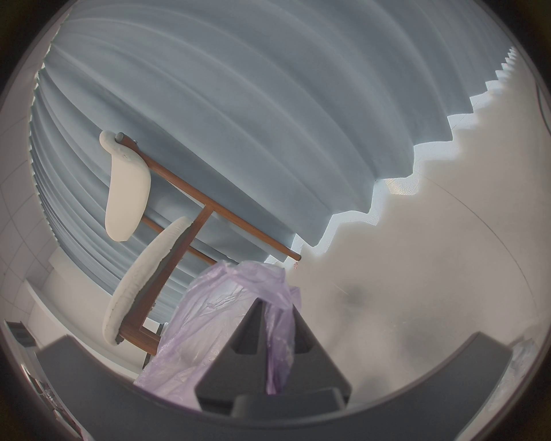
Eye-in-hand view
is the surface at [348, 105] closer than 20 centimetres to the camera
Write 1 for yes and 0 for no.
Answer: 0
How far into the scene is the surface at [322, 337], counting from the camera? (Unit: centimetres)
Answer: around 31.6 centimetres
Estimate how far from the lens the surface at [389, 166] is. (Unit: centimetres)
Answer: around 35.7 centimetres
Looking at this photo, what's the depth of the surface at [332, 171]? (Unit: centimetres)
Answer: around 35.7 centimetres
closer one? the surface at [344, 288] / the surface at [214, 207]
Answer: the surface at [344, 288]
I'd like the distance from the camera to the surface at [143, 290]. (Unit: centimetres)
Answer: around 19.5 centimetres
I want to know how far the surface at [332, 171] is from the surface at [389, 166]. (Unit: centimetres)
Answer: around 19.5 centimetres
